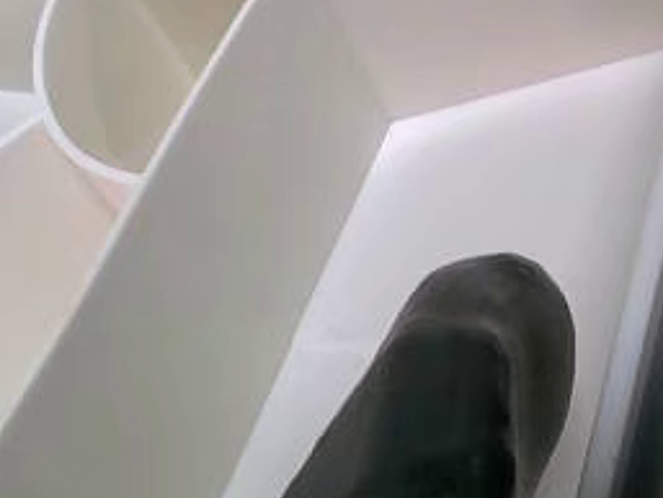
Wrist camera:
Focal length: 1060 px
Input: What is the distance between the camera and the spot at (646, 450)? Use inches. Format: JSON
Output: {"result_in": 3.3}
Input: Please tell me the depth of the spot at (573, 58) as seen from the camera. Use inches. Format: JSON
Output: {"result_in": 6.0}
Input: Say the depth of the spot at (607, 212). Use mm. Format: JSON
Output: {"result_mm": 132}
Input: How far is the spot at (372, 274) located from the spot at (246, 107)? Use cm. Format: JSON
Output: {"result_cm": 2.9}
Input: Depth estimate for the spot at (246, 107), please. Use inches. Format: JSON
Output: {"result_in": 5.6}
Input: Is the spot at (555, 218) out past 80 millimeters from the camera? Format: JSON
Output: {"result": true}
